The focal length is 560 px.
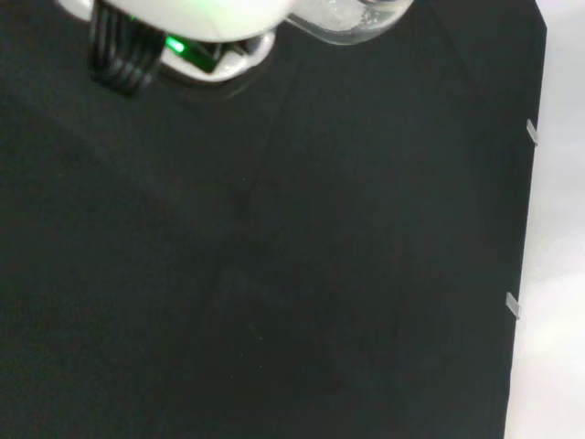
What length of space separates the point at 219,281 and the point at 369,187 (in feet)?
0.671

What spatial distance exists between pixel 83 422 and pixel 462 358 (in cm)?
45.6

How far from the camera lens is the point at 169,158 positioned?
0.352 meters

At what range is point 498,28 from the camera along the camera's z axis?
32.19 inches

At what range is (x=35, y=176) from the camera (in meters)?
0.288

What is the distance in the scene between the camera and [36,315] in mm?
282

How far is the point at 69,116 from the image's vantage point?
0.304 metres

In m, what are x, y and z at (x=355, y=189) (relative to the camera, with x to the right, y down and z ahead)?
(0.054, -0.028, 0.505)

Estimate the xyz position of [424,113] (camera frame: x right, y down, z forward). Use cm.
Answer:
(14.3, -11.8, 62.0)

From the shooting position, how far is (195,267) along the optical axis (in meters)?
0.360

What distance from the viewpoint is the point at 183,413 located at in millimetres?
344

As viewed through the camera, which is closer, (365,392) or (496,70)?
(365,392)

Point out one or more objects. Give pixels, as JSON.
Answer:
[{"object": "clear weighing funnel", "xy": [351, 16]}]

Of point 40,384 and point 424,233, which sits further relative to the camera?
point 424,233

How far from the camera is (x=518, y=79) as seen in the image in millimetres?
864

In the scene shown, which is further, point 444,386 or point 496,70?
point 496,70

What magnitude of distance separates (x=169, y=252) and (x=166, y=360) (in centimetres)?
6.5

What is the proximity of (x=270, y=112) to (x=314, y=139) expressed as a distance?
0.055 meters
